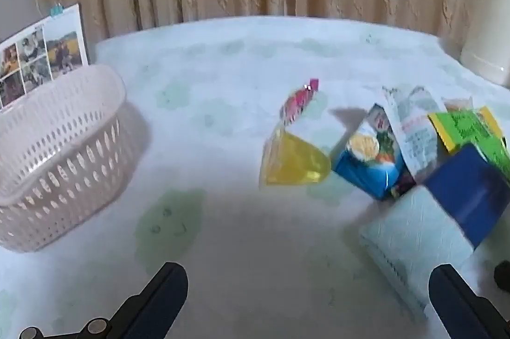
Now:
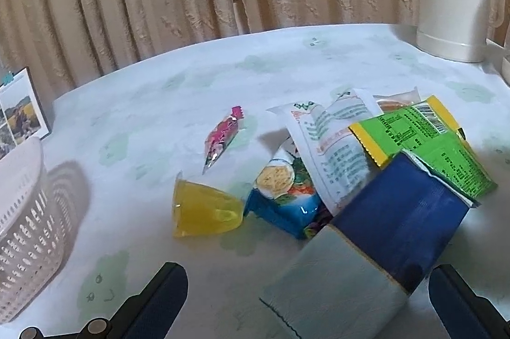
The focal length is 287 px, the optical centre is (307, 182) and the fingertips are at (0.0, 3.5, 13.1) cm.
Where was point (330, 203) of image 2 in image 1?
[411, 172]
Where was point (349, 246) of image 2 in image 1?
[437, 204]
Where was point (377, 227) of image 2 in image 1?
[455, 194]
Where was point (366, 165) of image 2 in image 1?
[436, 149]
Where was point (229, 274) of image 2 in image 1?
[316, 220]
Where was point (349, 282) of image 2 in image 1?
[437, 232]
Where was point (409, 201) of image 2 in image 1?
[477, 180]
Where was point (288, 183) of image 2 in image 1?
[375, 150]
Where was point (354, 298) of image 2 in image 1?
[439, 245]
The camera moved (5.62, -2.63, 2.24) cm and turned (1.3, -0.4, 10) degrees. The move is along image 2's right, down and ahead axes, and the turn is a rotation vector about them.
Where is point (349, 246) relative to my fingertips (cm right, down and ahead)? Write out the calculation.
Match in image 1: (437, 204)
Lens distortion: too large to triangulate
Estimated depth ≈ 12.8 cm
Right of the camera = (x - centre x) · depth / focal length = (349 - 307) · 12.8 / 287 = 1.9 cm
Down from the camera = (y - centre y) · depth / focal length = (246 - 182) · 12.8 / 287 = 2.9 cm
Offset = (right, down, depth) - fingertips = (1.9, 2.9, 12.8) - (0.0, 3.5, 13.1) = (1.9, -0.6, -0.3) cm
Is that point where the fingertips would close? yes
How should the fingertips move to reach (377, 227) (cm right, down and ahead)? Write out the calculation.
Match in image 1: (455, 194)
Lens distortion: too large to triangulate
Estimated depth ≈ 13.1 cm
Right of the camera = (x - centre x) · depth / focal length = (377 - 307) · 13.1 / 287 = 3.2 cm
Down from the camera = (y - centre y) · depth / focal length = (227 - 182) · 13.1 / 287 = 2.1 cm
Offset = (right, down, depth) - fingertips = (3.2, 2.1, 13.1) - (0.0, 3.5, 13.1) = (3.2, -1.4, 0.0) cm
Is that point where the fingertips would close? maybe
